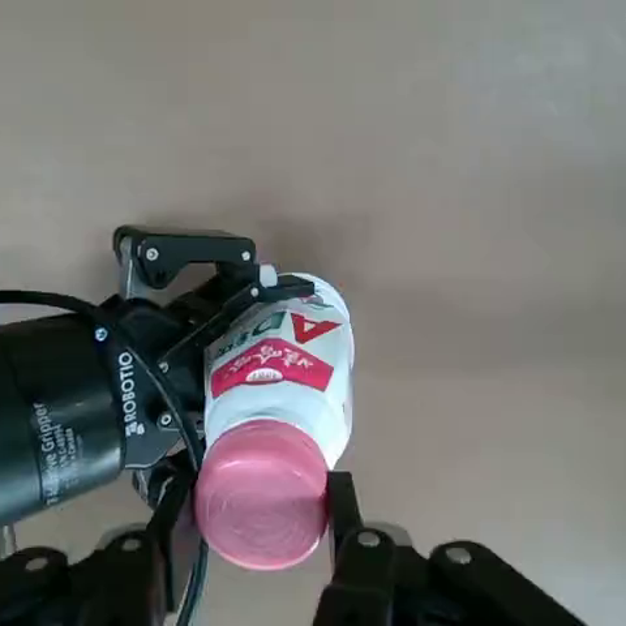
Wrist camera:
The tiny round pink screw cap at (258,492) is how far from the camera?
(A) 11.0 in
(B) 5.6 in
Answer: B
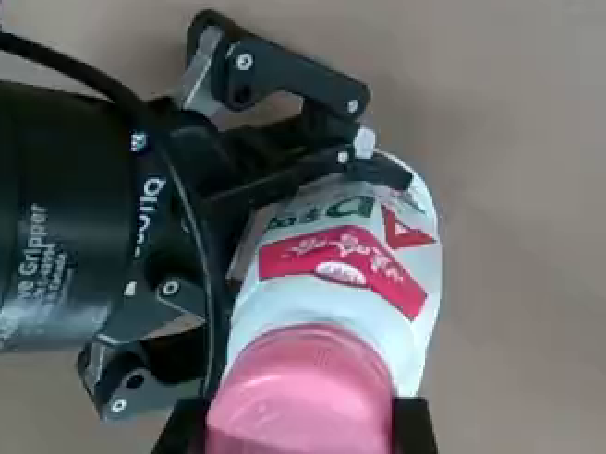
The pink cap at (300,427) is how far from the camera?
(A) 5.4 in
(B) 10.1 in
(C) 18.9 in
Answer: A
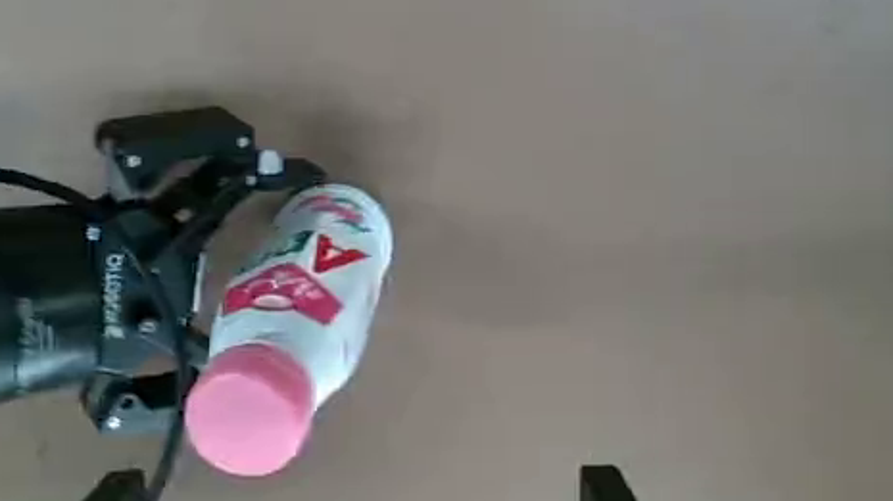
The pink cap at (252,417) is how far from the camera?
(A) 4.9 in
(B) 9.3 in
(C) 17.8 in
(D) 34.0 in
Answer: B
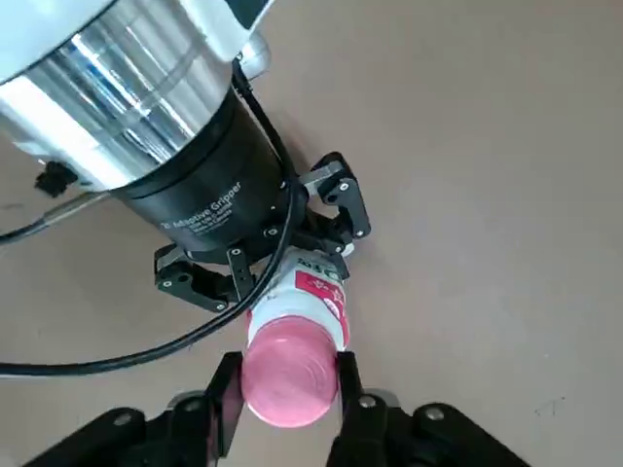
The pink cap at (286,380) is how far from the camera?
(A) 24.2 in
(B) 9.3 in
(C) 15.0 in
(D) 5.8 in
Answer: D
